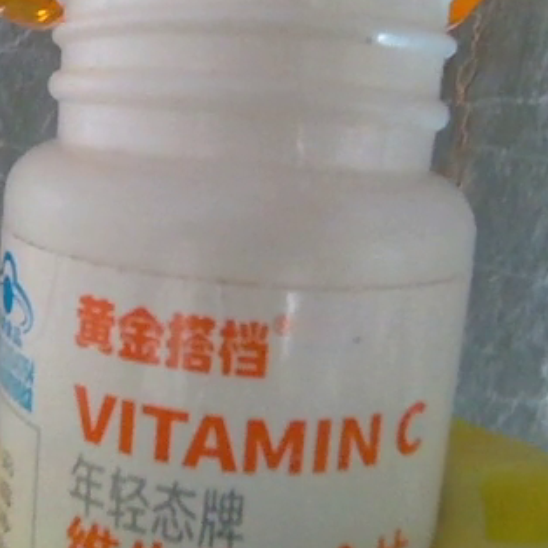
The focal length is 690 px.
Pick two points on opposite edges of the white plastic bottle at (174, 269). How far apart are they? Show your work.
True size ~ 4.1 cm
Edges: (2, 263), (467, 281)
Size in pixels = sqrt((467 - 2)**2 + (281 - 263)**2) = 465 px
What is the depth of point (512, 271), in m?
0.109
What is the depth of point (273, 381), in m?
0.051
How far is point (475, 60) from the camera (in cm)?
10.3
